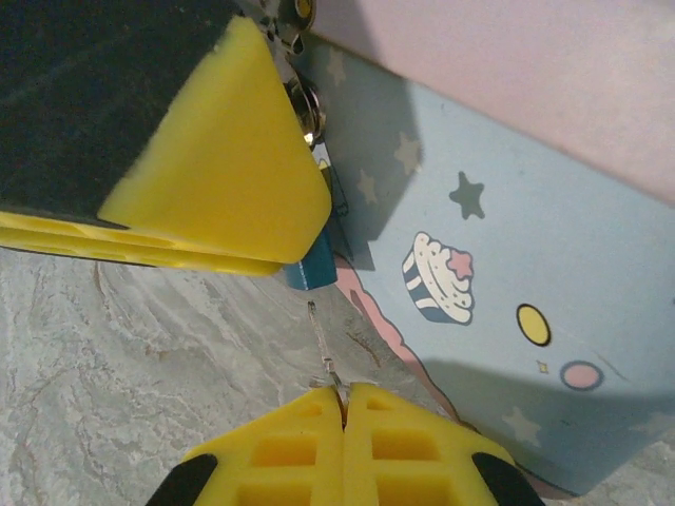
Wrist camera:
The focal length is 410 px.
From this vantage point, how far off is the marble counter at (126, 348)? Answer in centimetres. No need to be exact.
Answer: It's roughly 17 cm from the lens.
Could you work out the distance between the pastel cartoon box at (496, 263) and the padlock at (313, 266)? Answer in centimetres. No need to be exact.
Answer: Roughly 4 cm.
distance camera the spot at pixel (112, 348)
Answer in centimetres. No need to be exact.
Answer: The depth is 18 cm.
Please compare the pastel cartoon box at (496, 263) and the key at (322, 336) and say which is nearer to the camera.
Answer: The pastel cartoon box sits closer.
